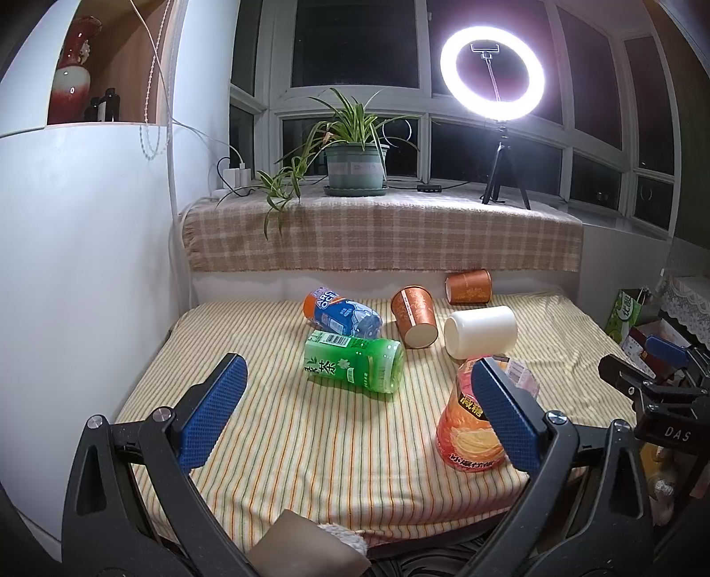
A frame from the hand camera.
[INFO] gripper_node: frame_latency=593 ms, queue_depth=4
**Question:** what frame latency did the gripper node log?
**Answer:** The gripper node logged a frame latency of 593 ms.

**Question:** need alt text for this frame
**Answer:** Gripper jaws in front of drink containers scattered on a striped cloth, with a plant and ring light by the windows.

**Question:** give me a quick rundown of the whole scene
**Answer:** A gripper with blue pads reaches toward a striped cloth holding bottles, paper cups and a couple of other containers, several lying on their sides. Behind it, a potted plant and a lit ring light on a tripod stand on a ledge covered with plaid cloth. The windows at the back are dark.

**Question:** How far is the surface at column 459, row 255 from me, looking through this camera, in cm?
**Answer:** 53.5

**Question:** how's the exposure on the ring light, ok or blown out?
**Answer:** Blown out to white

